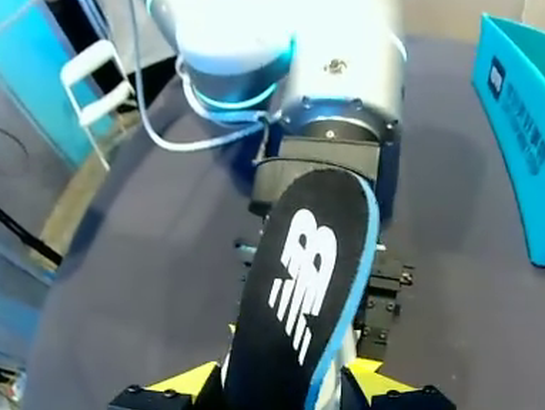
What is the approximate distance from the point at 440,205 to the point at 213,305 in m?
0.27

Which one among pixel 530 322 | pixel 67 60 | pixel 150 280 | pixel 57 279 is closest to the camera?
pixel 530 322

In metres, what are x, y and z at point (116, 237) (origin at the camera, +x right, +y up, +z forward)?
(-0.226, -0.040, 0.392)

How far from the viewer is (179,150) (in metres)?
0.47

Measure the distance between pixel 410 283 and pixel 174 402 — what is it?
0.542ft

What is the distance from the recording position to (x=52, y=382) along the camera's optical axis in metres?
0.27

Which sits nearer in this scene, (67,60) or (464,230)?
(464,230)

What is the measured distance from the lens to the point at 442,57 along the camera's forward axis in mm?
492

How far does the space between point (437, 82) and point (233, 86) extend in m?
0.38

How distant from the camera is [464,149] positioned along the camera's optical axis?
0.34 meters

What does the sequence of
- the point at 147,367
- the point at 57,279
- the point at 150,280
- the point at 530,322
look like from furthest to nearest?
the point at 57,279 → the point at 150,280 → the point at 147,367 → the point at 530,322

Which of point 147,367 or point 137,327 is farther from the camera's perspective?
point 137,327

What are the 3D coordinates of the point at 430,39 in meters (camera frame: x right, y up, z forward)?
(0.353, 0.403, 0.554)

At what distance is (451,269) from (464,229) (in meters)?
0.05

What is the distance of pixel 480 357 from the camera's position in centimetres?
19.2

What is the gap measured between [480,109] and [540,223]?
0.24 metres

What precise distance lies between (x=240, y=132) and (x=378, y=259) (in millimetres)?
320

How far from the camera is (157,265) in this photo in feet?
1.12

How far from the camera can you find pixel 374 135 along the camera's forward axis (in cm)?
20.0

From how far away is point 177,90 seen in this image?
622 mm

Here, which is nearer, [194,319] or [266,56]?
[266,56]

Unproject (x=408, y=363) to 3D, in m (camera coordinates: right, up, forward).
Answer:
(0.117, -0.131, 0.210)

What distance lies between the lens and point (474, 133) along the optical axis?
0.35 m
